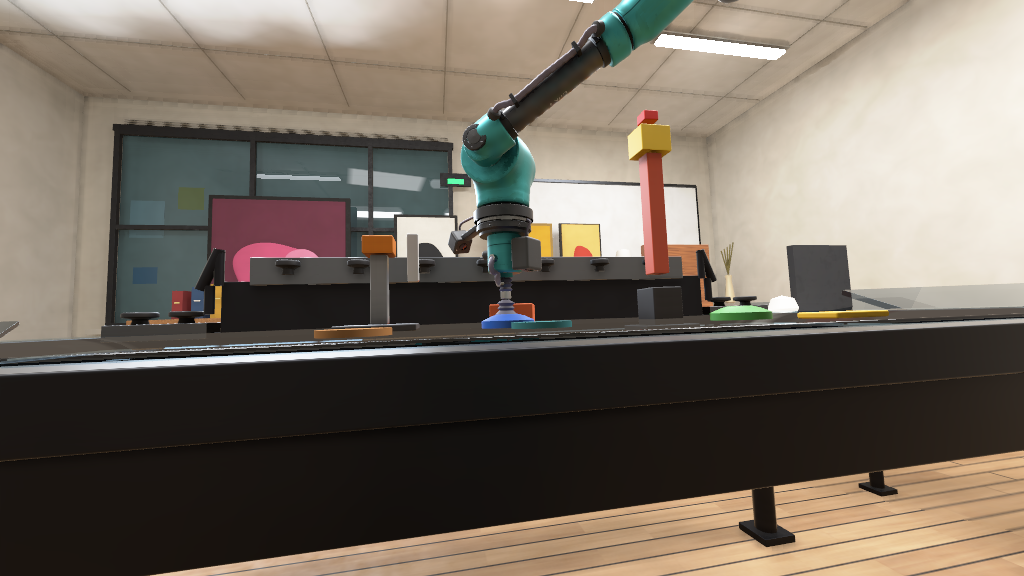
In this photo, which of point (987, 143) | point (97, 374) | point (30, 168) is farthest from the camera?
point (30, 168)

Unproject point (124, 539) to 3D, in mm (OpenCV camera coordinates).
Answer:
(-182, 118, 179)

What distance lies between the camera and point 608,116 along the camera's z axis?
5414 millimetres

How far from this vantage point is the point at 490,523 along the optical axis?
0.695 feet

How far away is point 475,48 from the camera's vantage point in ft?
13.00

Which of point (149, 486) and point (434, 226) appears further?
point (434, 226)

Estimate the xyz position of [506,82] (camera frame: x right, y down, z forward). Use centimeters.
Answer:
(-6.5, -244.7, 455.1)

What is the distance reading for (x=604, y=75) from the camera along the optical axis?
14.706ft

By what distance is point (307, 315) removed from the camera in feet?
3.23

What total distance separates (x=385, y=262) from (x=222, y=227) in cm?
516.2

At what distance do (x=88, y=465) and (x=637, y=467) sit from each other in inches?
11.03

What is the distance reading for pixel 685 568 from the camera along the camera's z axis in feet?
3.95

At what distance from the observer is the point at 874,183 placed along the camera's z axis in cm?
383.7

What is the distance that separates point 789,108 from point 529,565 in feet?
18.95

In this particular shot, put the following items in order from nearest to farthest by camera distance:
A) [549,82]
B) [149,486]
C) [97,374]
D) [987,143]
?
[97,374] < [149,486] < [549,82] < [987,143]

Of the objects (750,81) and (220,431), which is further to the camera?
(750,81)

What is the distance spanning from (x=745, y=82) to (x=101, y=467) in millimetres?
6076

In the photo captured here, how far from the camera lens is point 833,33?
3.92 meters

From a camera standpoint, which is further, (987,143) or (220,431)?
(987,143)

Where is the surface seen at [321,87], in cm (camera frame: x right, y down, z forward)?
(-225.5, -237.4, 452.4)

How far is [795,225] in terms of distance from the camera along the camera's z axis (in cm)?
468.4

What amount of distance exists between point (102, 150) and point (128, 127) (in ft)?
1.36

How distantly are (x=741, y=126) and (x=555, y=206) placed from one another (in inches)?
114.12
